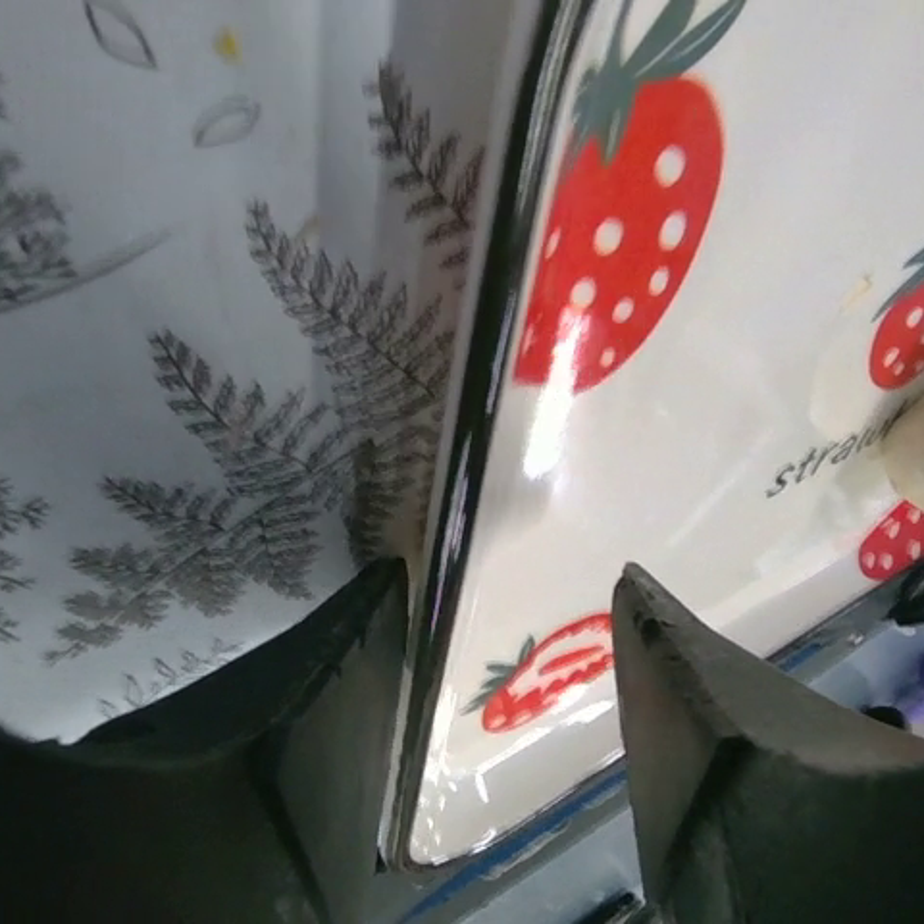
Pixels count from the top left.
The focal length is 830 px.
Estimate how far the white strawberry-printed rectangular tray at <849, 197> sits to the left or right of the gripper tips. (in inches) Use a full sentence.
The lateral move that lines the hand up with the white strawberry-printed rectangular tray at <849, 197> is 2.6 in right.
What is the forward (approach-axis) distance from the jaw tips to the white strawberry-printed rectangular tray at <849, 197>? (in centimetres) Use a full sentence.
Counting only the direction the gripper points, the white strawberry-printed rectangular tray at <849, 197> is ahead of the jaw tips by 6.2 cm.
